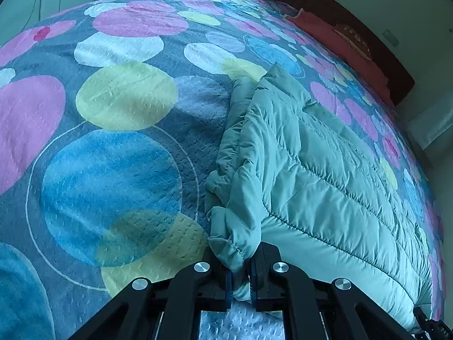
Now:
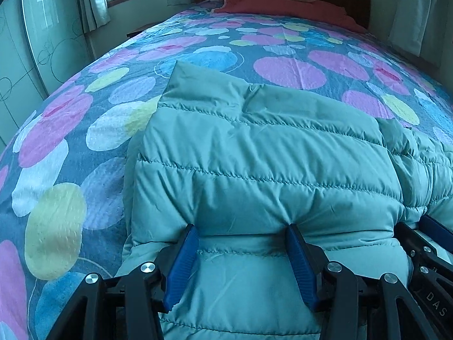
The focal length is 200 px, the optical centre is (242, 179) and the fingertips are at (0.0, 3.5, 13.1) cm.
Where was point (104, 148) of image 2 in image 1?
[202, 67]
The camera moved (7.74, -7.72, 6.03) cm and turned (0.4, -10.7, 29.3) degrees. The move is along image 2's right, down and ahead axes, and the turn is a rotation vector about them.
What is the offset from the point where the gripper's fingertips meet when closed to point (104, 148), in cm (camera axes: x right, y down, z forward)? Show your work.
Same point in image 1: (202, 67)
Lens distortion: too large to triangulate
Estimated depth ≈ 18.2 cm
Right of the camera ≈ -15.2 cm
Down from the camera ≈ -3.5 cm
Offset = (right, down, depth) − fingertips = (-15.2, -3.5, 18.2) − (0.0, 3.5, 13.1) = (-15.2, -7.0, 5.1) cm
Between the fingers? no
